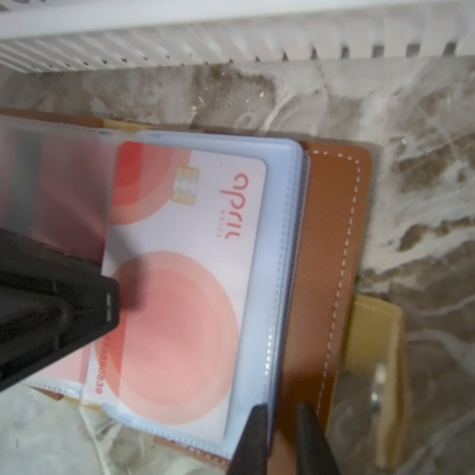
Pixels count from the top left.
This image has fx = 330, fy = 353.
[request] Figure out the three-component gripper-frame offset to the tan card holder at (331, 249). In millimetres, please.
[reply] right by 16 mm, up by 40 mm, forward by 24 mm
